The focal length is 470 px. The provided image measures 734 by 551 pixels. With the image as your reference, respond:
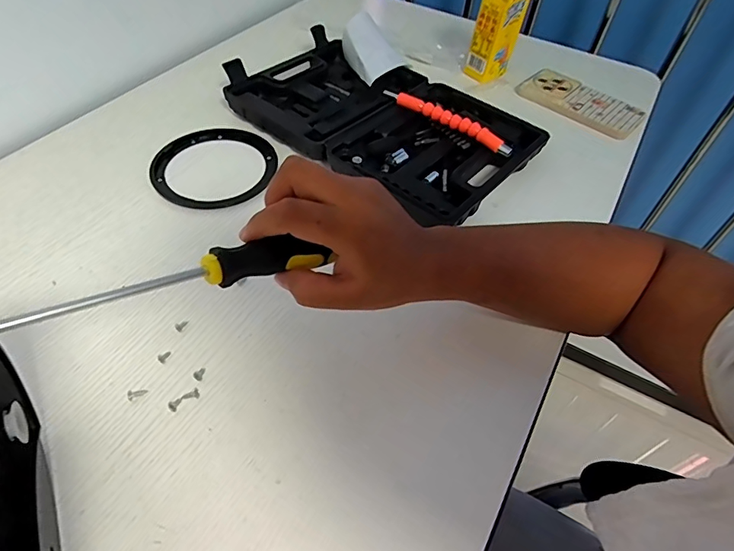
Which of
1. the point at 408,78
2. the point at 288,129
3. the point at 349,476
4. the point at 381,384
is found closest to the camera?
the point at 349,476

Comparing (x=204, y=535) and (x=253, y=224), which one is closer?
(x=253, y=224)

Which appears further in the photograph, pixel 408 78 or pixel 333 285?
pixel 408 78

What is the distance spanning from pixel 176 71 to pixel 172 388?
1.674 feet

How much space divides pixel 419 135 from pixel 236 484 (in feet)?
1.39

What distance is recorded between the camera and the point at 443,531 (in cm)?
30.1

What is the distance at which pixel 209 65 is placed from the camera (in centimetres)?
72.1

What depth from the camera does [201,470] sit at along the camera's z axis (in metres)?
0.31

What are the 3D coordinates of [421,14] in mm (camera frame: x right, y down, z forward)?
(102, -487, 870)

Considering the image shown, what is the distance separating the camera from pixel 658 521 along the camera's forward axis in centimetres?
25.8

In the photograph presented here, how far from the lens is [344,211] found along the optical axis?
0.842 feet

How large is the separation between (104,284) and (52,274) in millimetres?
50

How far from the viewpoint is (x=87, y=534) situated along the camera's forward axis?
11.34 inches

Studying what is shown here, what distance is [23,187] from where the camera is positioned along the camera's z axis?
19.14 inches

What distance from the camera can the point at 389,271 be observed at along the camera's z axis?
270 mm

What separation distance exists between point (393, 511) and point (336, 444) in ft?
0.19

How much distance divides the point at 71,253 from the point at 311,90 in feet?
1.11

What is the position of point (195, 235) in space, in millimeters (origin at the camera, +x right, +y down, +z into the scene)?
(-167, -39, 453)

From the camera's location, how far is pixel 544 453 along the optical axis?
3.814 feet

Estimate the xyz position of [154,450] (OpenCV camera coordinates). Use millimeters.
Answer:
(-147, 121, 322)

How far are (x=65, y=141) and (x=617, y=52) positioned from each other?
135.6 cm

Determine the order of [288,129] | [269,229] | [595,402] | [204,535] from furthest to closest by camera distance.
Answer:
[595,402] → [288,129] → [204,535] → [269,229]

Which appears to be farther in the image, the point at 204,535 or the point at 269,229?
the point at 204,535
